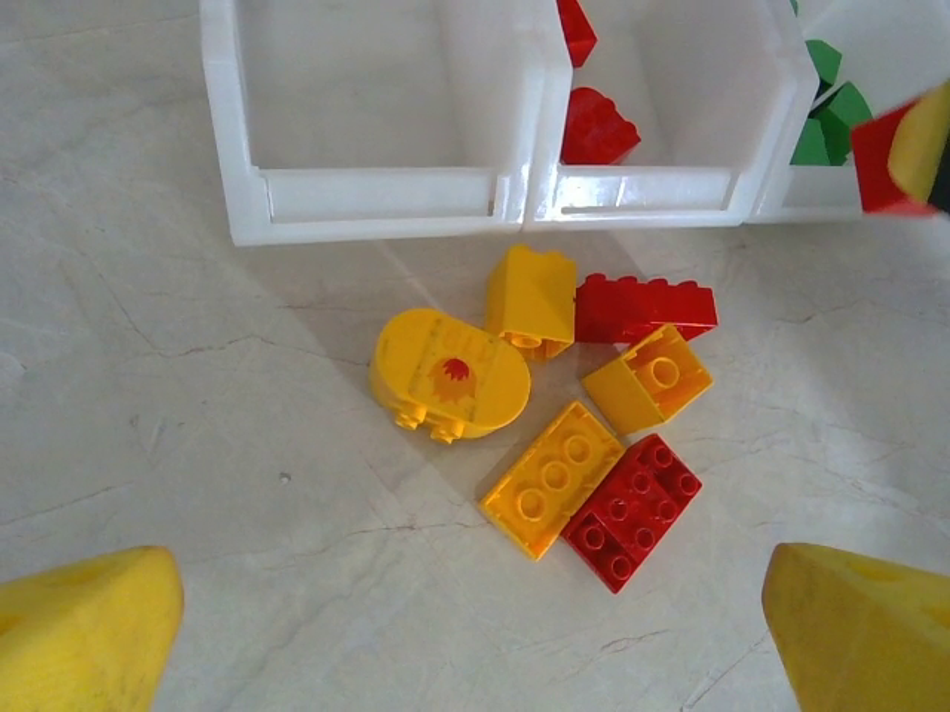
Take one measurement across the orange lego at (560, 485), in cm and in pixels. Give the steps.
Actual size ≈ 3.2 cm
Endpoints: (525, 453), (581, 504)
Apparent size = √((581 - 525)² + (504 - 453)²) = 76 px
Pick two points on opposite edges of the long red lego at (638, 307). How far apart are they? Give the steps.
Actual size ≈ 6.6 cm
Endpoints: (576, 307), (714, 307)
Apparent size = 714 - 576 = 138 px
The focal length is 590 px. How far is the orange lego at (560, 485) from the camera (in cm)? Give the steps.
Depth = focal length × actual size / apparent size = 590 × 3.2 / 76 = 24.8 cm
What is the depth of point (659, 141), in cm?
32.7
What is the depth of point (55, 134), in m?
0.244
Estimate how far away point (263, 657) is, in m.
0.210
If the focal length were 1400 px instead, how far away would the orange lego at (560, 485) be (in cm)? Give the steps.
Depth = focal length × actual size / apparent size = 1400 × 3.2 / 76 = 58.9 cm
